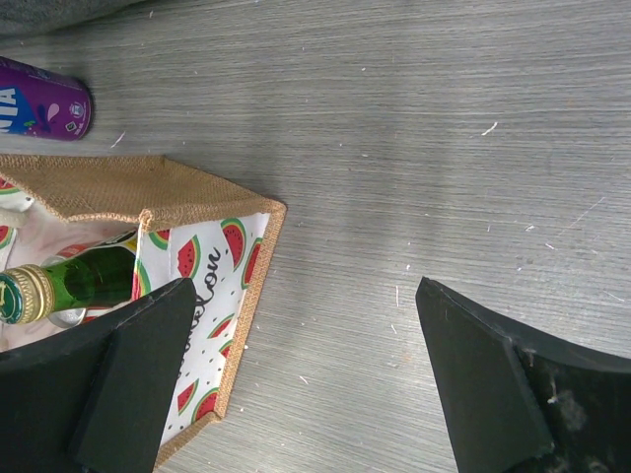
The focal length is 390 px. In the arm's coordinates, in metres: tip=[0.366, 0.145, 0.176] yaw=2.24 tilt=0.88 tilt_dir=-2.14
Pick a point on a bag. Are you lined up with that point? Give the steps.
Bag: pixel (207, 231)
Spot straight below the gripper: (385, 253)
Offset right in the image: about -0.095 m
Offset up in the image: about 0.019 m
Image right, in the arm's axes = (cos(yaw), sin(yaw)) = (cos(2.24), sin(2.24)) = (-0.620, 0.784)
Image up, in the arm's axes = (-sin(yaw), cos(yaw)) = (-0.784, -0.620)
Move = offset right * image right + offset up * image up = -0.095 * (-0.620, 0.784) + 0.019 * (-0.784, -0.620) = (0.044, -0.086) m
New position = tip + move = (0.366, 0.145) + (0.044, -0.086) = (0.410, 0.059) m
Length of the move = sqrt(0.044^2 + (-0.086)^2) = 0.097 m
Lined up (within 0.02 m)? 0.097 >= 0.02, so no
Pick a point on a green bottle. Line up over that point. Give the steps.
Green bottle: pixel (95, 278)
Spot straight below the gripper: (385, 253)
Offset right in the image: about -0.139 m
Offset up in the image: about -0.008 m
Image right, in the arm's axes = (cos(yaw), sin(yaw)) = (cos(2.24), sin(2.24)) = (-0.620, 0.784)
Image up, in the arm's axes = (-sin(yaw), cos(yaw)) = (-0.784, -0.620)
Move = offset right * image right + offset up * image up = -0.139 * (-0.620, 0.784) + (-0.008) * (-0.784, -0.620) = (0.092, -0.104) m
New position = tip + move = (0.366, 0.145) + (0.092, -0.104) = (0.458, 0.041) m
Length of the move = sqrt(0.092^2 + (-0.104)^2) = 0.139 m
Lined up before moving (within 0.02 m)? 0.139 >= 0.02, so no
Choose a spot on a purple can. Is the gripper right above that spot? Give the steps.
Purple can: pixel (44, 103)
Spot straight below the gripper: (385, 253)
Offset right in the image: about -0.297 m
Offset up in the image: about 0.132 m
Image right, in the arm's axes = (cos(yaw), sin(yaw)) = (cos(2.24), sin(2.24)) = (-0.620, 0.784)
Image up, in the arm's axes = (-sin(yaw), cos(yaw)) = (-0.784, -0.620)
Move = offset right * image right + offset up * image up = -0.297 * (-0.620, 0.784) + 0.132 * (-0.784, -0.620) = (0.081, -0.315) m
New position = tip + move = (0.366, 0.145) + (0.081, -0.315) = (0.447, -0.170) m
Length of the move = sqrt(0.081^2 + (-0.315)^2) = 0.325 m
Lined up (within 0.02 m)? 0.325 >= 0.02, so no
